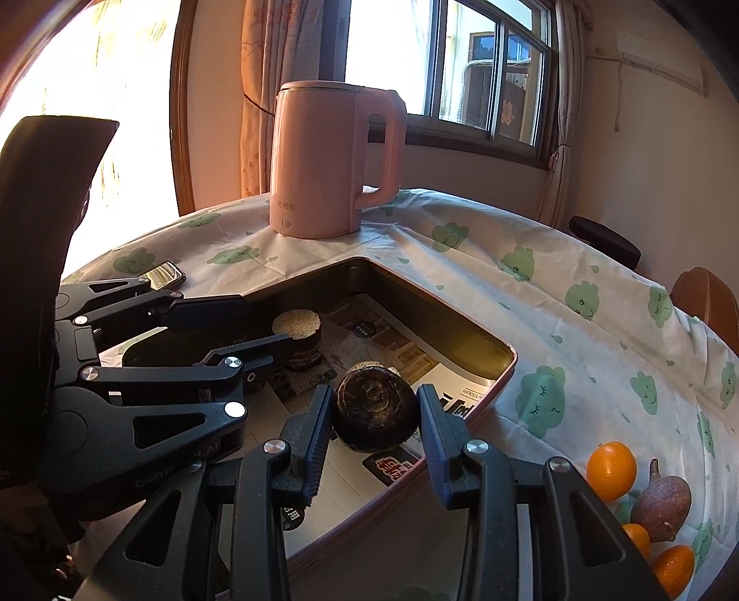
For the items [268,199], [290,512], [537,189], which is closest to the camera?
[290,512]

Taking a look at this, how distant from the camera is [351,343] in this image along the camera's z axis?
21.2 cm

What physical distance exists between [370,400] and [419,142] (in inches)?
52.76

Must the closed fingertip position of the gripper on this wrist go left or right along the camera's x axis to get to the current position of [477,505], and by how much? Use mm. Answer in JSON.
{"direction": "right", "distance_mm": 24}

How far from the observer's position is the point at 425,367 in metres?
0.196

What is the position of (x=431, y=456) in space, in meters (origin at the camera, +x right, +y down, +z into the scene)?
(0.019, 0.045, 0.085)

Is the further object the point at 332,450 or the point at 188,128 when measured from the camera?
the point at 188,128

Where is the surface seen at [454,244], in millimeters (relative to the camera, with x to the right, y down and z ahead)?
(103, -93, 336)

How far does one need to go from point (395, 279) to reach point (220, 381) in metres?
0.149

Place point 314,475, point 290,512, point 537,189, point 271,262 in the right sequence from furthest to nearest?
1. point 537,189
2. point 271,262
3. point 290,512
4. point 314,475

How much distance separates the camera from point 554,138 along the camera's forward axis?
1483mm

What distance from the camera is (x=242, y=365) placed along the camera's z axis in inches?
4.25

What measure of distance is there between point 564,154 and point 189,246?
2.335 metres

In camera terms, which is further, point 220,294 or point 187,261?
point 187,261

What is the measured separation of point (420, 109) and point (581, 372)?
4.684ft

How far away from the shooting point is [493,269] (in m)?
0.302

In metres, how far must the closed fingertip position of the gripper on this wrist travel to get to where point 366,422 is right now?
0.025

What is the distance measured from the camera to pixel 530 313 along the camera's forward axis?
10.08 inches

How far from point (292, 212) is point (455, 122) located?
4.490 feet

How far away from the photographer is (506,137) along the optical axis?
1.422 metres

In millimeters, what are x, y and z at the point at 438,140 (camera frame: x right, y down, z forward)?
(319, -866, 1157)

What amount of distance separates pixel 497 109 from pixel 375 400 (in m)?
1.875

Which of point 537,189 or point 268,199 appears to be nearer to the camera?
point 268,199

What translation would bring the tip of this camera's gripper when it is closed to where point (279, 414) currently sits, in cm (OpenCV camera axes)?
(-5.7, 2.1, 2.9)

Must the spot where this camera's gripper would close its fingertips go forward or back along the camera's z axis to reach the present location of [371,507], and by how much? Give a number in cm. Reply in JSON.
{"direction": "back", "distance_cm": 4.4}

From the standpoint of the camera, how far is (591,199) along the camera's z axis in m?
1.661

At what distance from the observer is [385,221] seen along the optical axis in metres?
0.399
